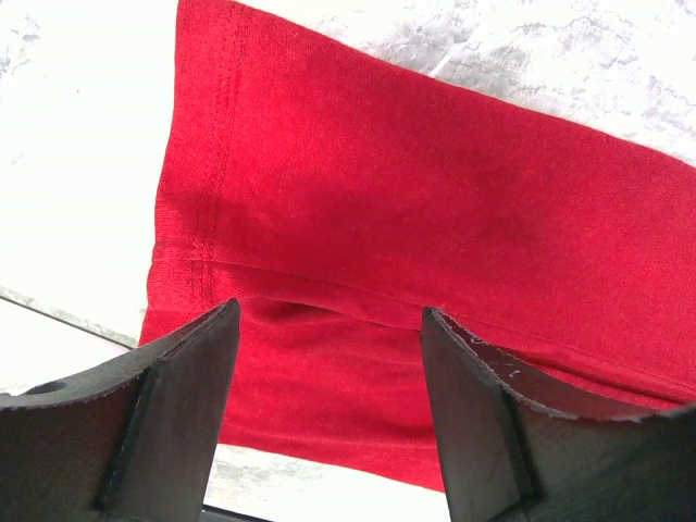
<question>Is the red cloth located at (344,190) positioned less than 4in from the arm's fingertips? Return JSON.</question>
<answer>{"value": true}</answer>
